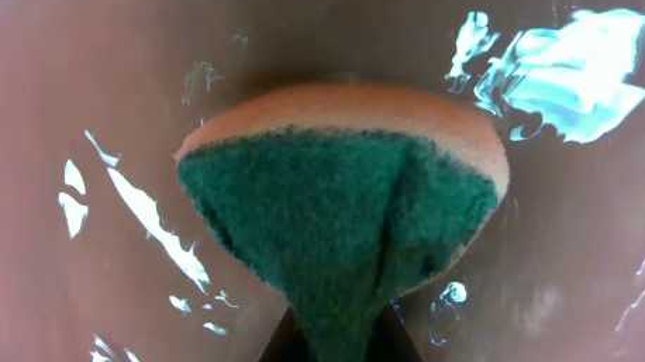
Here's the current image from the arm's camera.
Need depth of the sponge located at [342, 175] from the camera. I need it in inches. 2.6 inches or so.
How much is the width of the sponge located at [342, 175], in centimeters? Approximately 4.6 centimeters.
